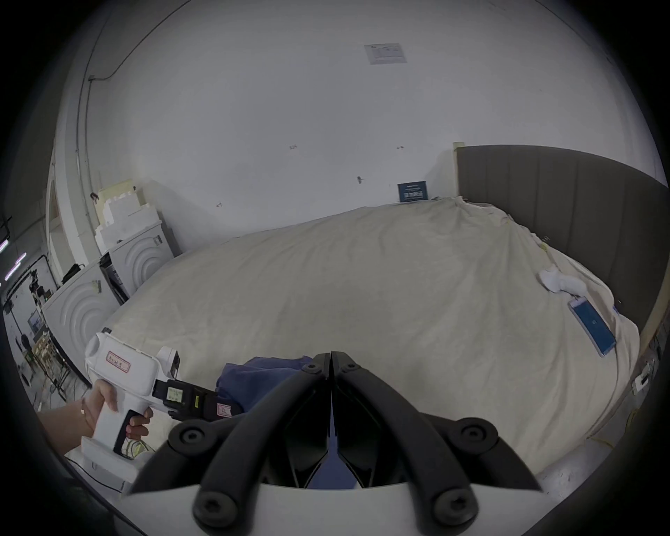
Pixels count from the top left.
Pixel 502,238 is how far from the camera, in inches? 18.0
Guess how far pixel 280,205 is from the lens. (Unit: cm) 119.8
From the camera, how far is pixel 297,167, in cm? 107.7
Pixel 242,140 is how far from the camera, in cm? 99.4
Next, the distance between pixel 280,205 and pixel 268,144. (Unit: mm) 399
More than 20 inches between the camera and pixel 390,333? no
